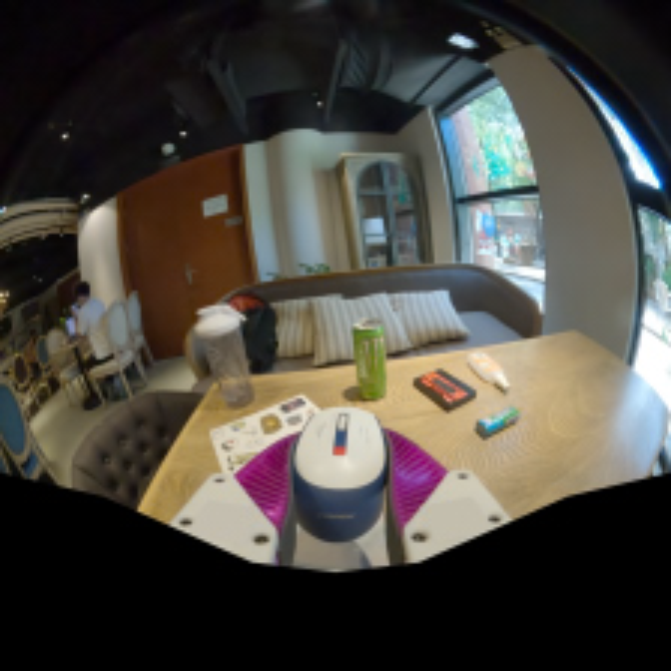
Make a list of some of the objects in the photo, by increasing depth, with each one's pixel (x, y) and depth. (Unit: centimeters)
- blue and green battery: [507, 417], 35.2 cm
- white sticker sheet: [235, 444], 41.6 cm
- green can: [366, 334], 45.8 cm
- black and red cassette: [441, 387], 48.0 cm
- white plastic bottle: [480, 363], 52.9 cm
- striped pillow: [426, 316], 127.2 cm
- striped pillow: [334, 322], 130.1 cm
- brown sofa: [495, 310], 132.6 cm
- striped pillow: [295, 331], 137.4 cm
- black backpack: [259, 325], 137.8 cm
- glass door cabinet: [384, 205], 242.0 cm

